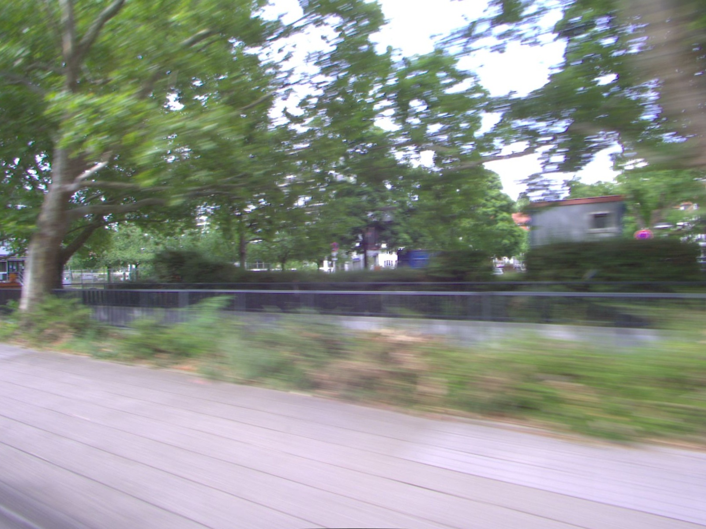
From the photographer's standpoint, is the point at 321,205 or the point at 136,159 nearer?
the point at 136,159

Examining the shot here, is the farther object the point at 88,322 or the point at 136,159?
the point at 88,322

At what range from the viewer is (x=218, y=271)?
53.4 feet

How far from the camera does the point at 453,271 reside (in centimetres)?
1138

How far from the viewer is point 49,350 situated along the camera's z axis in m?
7.35

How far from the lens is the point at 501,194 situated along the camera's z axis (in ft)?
157

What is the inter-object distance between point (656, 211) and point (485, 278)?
53.0ft

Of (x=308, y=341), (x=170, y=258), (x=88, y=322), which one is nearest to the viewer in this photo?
(x=308, y=341)

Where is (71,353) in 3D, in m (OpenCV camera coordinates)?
(-4.59, 1.40, 7.04)

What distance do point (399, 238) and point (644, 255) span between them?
19.4 meters

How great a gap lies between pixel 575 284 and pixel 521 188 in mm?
3637

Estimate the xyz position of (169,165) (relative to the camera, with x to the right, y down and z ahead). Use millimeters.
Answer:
(-3002, -1561, 7124)

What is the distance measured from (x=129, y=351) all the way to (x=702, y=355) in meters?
6.87

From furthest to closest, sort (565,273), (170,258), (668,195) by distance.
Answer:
(668,195) > (170,258) > (565,273)

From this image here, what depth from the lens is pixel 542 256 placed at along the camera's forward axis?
10.6 meters

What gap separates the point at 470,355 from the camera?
10045mm

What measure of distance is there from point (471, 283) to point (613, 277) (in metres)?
3.65

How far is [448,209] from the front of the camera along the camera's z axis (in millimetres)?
11578

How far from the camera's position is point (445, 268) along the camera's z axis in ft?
36.4

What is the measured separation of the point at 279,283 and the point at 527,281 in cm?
759

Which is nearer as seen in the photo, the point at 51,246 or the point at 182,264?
the point at 51,246

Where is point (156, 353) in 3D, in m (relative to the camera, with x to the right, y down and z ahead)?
(-2.92, 1.28, 6.42)

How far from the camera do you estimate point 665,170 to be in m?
4.65
